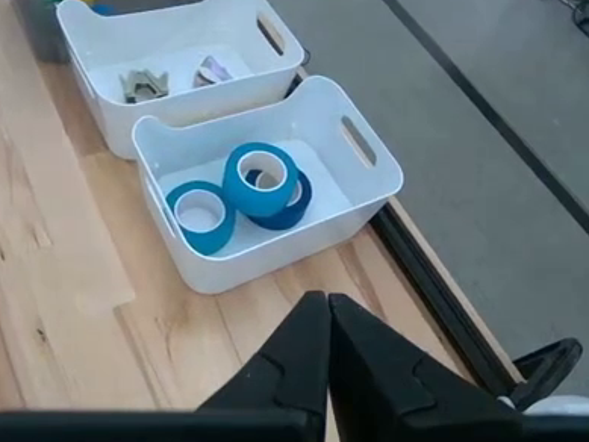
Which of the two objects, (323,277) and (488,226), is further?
(488,226)

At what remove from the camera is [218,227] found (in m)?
0.402

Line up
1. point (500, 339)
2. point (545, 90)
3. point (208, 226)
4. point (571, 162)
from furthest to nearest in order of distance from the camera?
1. point (545, 90)
2. point (571, 162)
3. point (500, 339)
4. point (208, 226)

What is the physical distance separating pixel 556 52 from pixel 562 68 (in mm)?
123

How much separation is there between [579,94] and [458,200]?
1.009m

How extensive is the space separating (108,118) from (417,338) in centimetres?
31.7

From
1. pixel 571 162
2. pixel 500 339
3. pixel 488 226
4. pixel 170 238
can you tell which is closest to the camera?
pixel 170 238

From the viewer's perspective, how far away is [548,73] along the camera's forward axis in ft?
7.363

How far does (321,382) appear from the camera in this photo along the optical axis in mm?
66

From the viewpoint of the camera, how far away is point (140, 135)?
1.222ft

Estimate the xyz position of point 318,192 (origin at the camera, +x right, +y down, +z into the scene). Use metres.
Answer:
(0.023, -0.027, 0.480)

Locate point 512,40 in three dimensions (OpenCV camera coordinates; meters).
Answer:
(1.018, -0.845, 2.329)

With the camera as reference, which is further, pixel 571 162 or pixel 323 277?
pixel 571 162

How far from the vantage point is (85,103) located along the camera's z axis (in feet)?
1.551

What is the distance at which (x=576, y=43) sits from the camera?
2.439m

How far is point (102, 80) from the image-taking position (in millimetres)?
483

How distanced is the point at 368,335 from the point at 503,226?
5.668 feet

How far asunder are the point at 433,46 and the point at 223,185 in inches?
77.96

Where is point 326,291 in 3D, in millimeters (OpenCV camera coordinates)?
(28, 62, 432)

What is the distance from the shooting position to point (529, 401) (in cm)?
38.8

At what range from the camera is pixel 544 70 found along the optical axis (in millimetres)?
2245

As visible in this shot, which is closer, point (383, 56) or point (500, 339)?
point (500, 339)

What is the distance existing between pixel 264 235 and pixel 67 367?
18.9cm
